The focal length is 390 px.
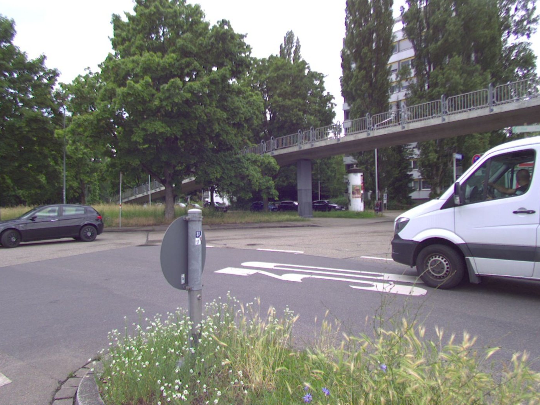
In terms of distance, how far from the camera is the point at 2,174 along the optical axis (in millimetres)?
21002

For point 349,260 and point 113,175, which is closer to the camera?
point 349,260

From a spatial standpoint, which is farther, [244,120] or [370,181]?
[370,181]

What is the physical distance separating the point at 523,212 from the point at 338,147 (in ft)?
70.8

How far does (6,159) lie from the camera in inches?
854

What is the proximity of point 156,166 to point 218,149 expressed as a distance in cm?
677

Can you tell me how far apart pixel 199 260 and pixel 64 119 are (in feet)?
60.5

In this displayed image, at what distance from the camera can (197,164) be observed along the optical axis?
27.5 m

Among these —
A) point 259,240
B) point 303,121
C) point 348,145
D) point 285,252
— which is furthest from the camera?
point 303,121

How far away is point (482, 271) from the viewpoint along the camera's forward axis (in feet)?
19.9

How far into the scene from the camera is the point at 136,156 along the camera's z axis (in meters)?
21.0

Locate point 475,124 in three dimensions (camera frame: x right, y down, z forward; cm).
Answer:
(1064, -395, 2106)

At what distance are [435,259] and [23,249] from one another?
1247cm

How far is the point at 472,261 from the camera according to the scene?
6.25 metres

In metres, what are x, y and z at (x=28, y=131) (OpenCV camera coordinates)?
(-13.13, -3.76, 20.10)

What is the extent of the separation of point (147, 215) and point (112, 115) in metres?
10.5

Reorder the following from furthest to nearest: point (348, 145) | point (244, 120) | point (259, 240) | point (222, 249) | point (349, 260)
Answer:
point (348, 145), point (244, 120), point (259, 240), point (222, 249), point (349, 260)

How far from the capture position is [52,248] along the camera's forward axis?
12410 millimetres

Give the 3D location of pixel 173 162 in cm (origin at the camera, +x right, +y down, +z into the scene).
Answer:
(-547, -218, 2162)

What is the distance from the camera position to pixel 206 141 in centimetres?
2112

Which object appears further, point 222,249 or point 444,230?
point 222,249

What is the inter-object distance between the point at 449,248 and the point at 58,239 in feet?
41.6

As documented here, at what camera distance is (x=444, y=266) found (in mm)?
6410
